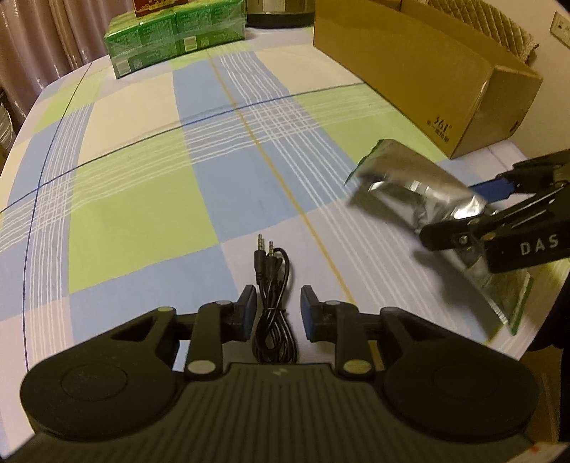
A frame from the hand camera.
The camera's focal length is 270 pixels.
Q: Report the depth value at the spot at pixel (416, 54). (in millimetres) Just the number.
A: 224
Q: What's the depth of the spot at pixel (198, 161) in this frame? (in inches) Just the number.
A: 10
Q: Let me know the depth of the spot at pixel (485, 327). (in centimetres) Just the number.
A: 16
